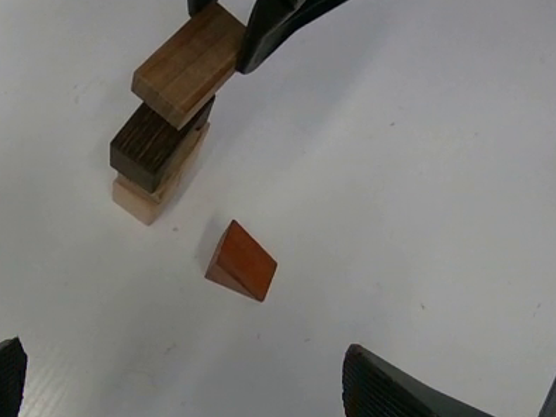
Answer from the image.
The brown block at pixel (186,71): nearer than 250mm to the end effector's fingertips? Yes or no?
Yes
